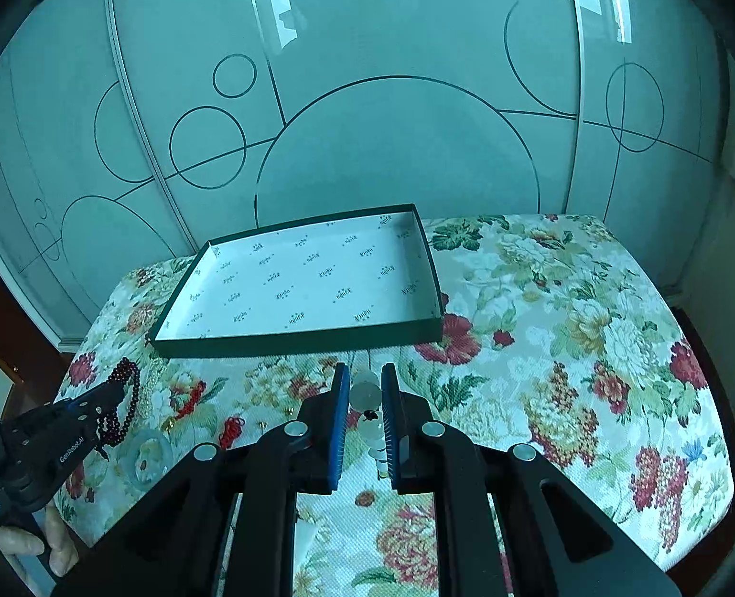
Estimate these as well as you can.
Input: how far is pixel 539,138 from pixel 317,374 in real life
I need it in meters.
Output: ~0.461 m
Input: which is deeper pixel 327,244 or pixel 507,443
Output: pixel 327,244
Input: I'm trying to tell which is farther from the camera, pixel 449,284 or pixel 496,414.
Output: pixel 449,284
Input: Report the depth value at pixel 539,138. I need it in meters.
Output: ~0.354 m
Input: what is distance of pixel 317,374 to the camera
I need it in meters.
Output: ~0.261 m
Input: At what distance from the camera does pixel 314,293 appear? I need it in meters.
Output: ~0.338 m
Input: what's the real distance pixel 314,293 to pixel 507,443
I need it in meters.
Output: ~0.254 m
